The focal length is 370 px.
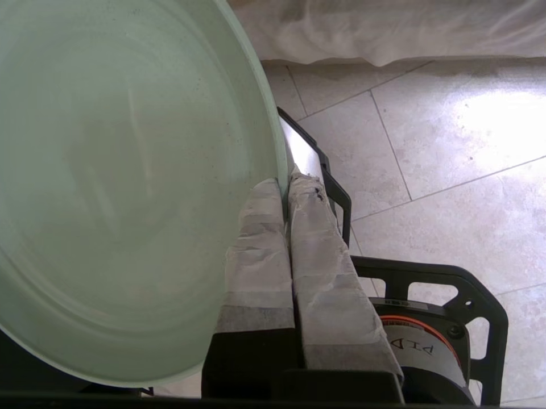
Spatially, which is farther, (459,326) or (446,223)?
(446,223)

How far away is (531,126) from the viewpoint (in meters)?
0.991

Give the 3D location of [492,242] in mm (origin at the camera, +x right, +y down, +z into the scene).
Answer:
(626, 109, 1081)

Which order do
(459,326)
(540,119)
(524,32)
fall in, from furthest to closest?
1. (540,119)
2. (524,32)
3. (459,326)

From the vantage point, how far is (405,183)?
109.8cm

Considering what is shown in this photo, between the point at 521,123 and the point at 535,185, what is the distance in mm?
173

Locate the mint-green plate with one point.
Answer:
(77, 188)

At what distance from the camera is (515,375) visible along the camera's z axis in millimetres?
1149

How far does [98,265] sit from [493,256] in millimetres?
1161

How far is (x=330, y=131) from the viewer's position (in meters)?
1.112

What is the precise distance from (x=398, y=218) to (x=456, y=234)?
0.550ft

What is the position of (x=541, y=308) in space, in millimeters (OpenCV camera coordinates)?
(771, 299, 1088)

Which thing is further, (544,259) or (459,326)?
(544,259)

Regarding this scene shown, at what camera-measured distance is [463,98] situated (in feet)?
3.334

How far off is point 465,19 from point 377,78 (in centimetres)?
48.5

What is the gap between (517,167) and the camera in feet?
3.355

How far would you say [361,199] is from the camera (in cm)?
113.4

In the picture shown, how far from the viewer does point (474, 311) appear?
28.4cm
